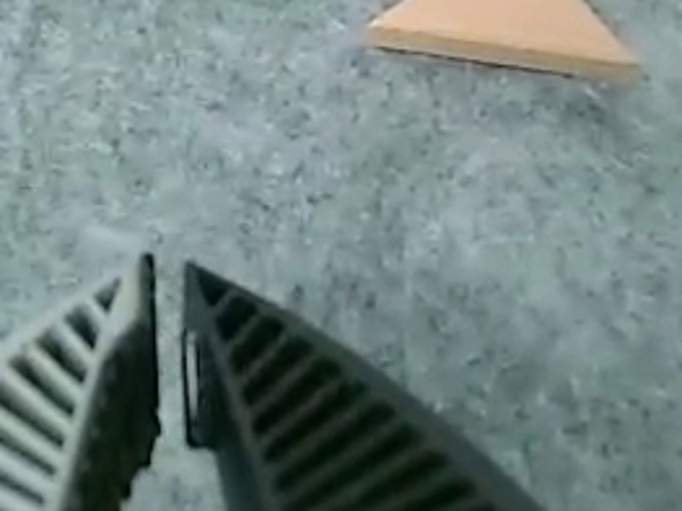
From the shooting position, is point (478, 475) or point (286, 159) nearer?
point (478, 475)

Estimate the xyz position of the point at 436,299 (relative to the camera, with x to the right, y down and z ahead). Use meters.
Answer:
(0.014, 0.007, 0.178)

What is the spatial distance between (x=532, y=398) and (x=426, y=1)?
0.067 metres

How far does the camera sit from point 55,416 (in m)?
0.106

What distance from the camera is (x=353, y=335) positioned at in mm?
176

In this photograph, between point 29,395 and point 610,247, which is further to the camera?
point 610,247

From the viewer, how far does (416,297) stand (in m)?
0.178

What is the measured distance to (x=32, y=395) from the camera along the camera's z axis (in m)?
0.108

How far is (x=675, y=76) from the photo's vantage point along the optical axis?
192mm

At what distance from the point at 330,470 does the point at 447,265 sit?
3.21 inches

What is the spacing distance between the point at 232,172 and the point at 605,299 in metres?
0.060

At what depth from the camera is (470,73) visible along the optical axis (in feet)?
0.624

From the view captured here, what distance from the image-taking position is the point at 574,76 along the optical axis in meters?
0.192

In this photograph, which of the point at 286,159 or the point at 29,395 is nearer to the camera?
the point at 29,395

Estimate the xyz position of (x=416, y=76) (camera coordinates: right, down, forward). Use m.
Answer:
(0.012, -0.029, 0.189)

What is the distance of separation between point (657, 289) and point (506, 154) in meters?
0.030

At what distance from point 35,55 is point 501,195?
0.078 meters

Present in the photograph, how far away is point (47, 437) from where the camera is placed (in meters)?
0.105

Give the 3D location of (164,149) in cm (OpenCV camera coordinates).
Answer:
(-2.8, -1.7, 18.2)

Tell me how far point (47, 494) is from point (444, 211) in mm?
98

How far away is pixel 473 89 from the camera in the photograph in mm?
189
